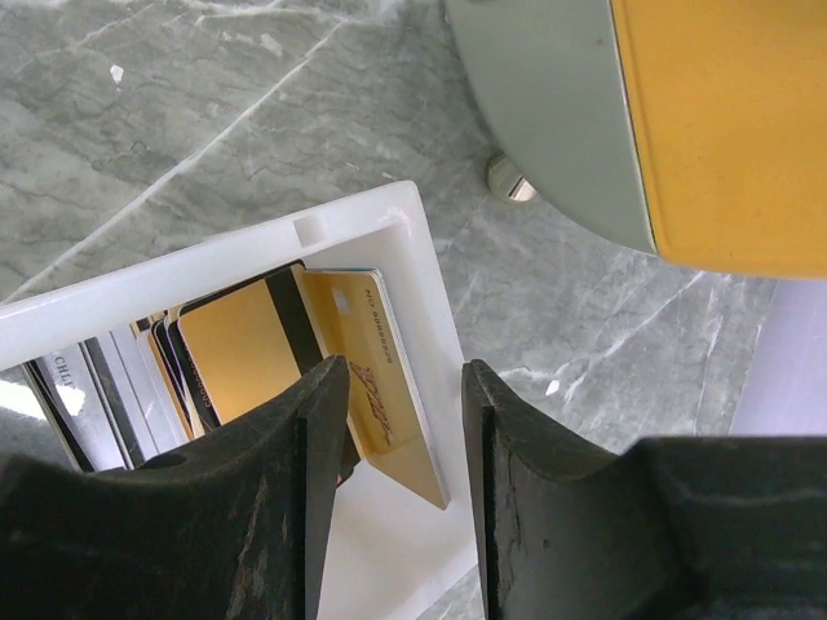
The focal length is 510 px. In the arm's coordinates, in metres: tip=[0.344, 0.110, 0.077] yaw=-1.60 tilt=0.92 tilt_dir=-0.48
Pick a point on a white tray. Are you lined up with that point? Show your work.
White tray: at (397, 552)
Spot straight below the gripper: (401, 359)
Gap right in the image ≈ 0.007 m
Gap up in the image ≈ -0.073 m
Image right, in the arm's axes = (cos(yaw), sin(yaw)) = (cos(-1.60), sin(-1.60)) = (-0.029, -1.000)
Image up, in the arm's axes = (-sin(yaw), cos(yaw)) = (1.000, -0.029)
Move = gap right × image right + gap up × image up = 0.007 × (-0.029, -1.000) + (-0.073) × (1.000, -0.029) = (-0.073, -0.005) m
New position = tip + move = (0.344, 0.110) + (-0.073, -0.005) = (0.271, 0.105) m
Distance to move = √((-0.073)² + (-0.005)²) = 0.073 m
Lined up (within 0.02 m)? 0.073 ≥ 0.02, so no
